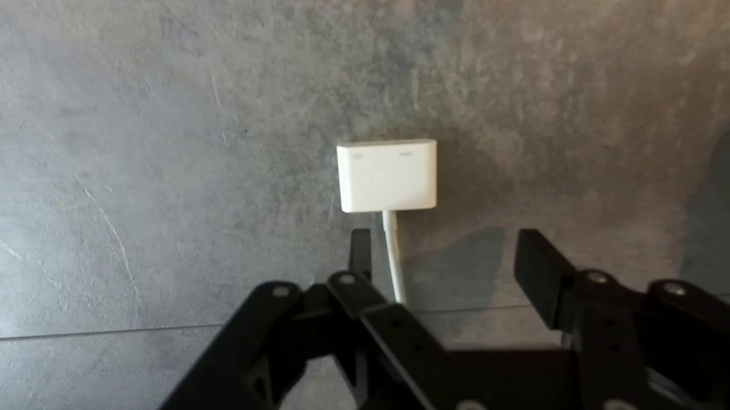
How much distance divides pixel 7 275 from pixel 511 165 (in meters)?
0.223

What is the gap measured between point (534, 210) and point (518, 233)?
1.2 cm

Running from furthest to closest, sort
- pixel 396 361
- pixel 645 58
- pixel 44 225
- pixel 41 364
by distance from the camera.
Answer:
pixel 41 364, pixel 44 225, pixel 645 58, pixel 396 361

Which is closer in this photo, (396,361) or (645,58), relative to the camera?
(396,361)

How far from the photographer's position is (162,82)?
6.19 inches

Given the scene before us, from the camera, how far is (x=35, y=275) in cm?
18.5

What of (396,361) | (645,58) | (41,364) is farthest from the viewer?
(41,364)

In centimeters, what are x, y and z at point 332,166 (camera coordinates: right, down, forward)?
(-1.4, -1.6, 16.8)

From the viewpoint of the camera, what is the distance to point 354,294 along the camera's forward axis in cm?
11.5

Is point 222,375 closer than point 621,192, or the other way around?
point 222,375

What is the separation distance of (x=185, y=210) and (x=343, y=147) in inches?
2.88

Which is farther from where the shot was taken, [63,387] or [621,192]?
[63,387]

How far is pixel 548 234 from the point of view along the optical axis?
7.05 inches

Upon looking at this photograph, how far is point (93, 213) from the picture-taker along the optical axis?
0.175 m

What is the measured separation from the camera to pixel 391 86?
15.8 cm

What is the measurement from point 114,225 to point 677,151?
23.3 centimetres

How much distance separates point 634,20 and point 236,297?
19.3cm

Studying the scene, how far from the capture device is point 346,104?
160 mm

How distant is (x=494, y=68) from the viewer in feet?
0.511

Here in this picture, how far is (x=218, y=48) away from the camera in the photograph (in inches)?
6.04

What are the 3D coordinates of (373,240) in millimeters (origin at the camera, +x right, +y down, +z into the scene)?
(2, 14, 180)

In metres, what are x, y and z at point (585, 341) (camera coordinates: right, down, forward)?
(0.046, 0.029, 0.089)

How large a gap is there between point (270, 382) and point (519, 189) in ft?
0.403
